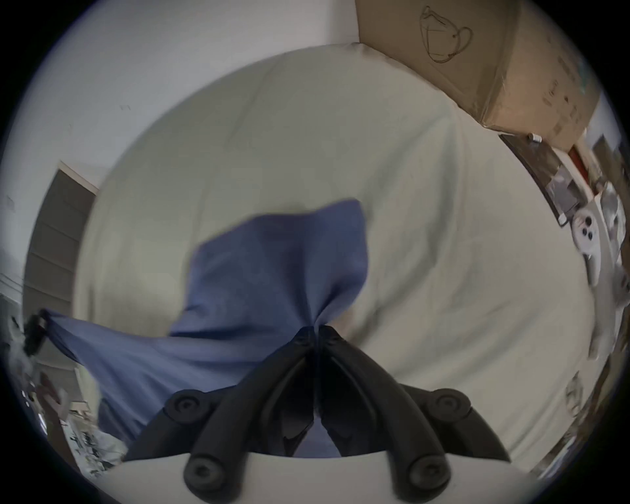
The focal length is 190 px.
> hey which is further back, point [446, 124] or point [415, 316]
Point [446, 124].
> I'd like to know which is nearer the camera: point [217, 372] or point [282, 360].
Point [282, 360].
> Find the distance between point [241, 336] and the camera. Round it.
Approximately 5 inches.
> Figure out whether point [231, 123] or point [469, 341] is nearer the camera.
Point [469, 341].
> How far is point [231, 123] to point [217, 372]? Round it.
Approximately 13 inches.
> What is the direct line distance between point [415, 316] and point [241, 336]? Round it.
Approximately 5 inches.
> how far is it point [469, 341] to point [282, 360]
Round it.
Approximately 5 inches.
